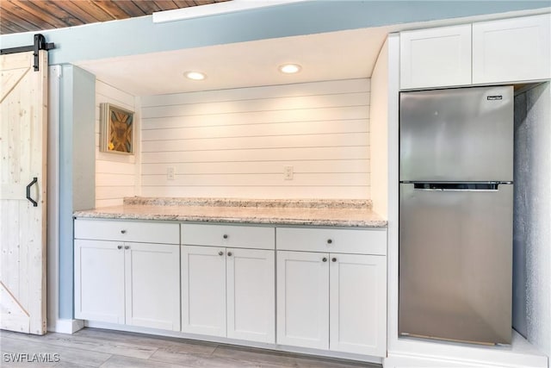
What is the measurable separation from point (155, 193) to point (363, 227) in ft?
6.70

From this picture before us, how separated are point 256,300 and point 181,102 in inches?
76.1

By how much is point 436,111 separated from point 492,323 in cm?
121

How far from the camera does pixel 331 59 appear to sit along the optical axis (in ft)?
6.20

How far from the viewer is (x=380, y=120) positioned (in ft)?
5.86

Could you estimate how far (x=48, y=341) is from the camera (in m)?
1.88

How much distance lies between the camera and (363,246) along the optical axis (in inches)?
62.7

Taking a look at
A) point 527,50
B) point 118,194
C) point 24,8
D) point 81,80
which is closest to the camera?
point 527,50

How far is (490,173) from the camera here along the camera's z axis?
147 cm

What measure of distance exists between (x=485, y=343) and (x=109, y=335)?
2.42 metres

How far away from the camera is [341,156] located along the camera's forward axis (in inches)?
91.1

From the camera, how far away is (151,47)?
1.79 meters

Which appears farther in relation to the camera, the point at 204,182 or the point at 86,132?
the point at 204,182

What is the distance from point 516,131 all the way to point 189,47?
6.97ft

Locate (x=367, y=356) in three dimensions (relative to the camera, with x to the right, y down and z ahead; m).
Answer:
(0.57, 1.07, 1.68)

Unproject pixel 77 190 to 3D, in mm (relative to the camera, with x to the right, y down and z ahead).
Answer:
(-1474, 51, 2010)

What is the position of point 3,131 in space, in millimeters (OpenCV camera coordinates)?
(-2009, -389, 2002)

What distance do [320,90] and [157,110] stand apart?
1.59m

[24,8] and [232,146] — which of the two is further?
[232,146]

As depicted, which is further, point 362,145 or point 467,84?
point 362,145

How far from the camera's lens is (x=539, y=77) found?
4.70ft

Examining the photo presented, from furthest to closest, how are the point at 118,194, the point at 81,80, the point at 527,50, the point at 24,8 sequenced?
the point at 118,194 > the point at 81,80 > the point at 24,8 > the point at 527,50

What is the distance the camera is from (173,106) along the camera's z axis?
2.63 m
